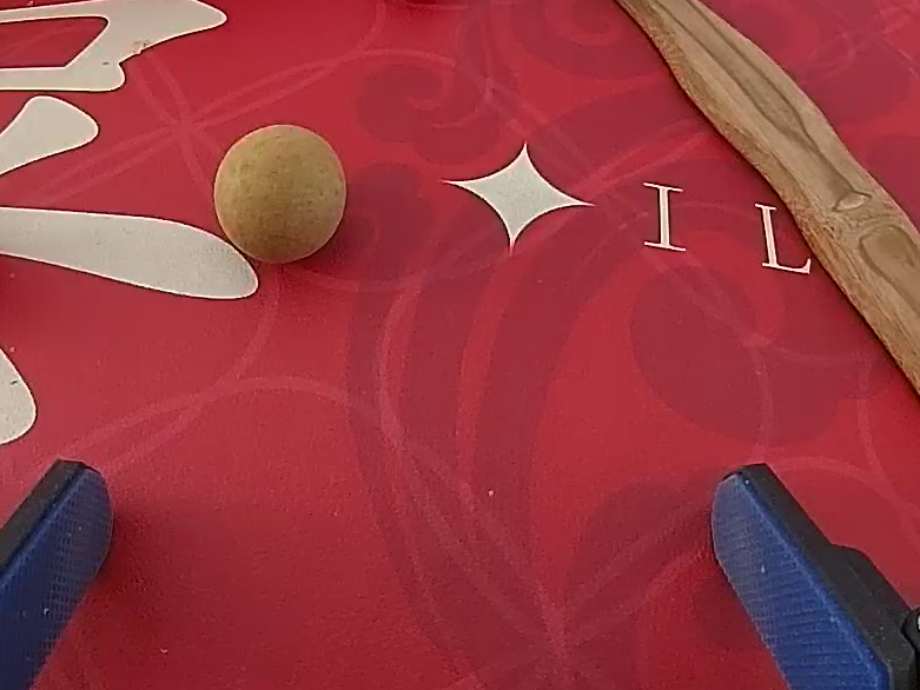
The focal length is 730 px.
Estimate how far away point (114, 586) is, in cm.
10.3
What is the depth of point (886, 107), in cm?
17.5
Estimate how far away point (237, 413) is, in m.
0.122
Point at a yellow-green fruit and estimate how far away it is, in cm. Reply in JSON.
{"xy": [282, 176], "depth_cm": 12.6}
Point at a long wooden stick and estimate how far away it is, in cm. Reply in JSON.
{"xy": [864, 239], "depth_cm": 13.5}
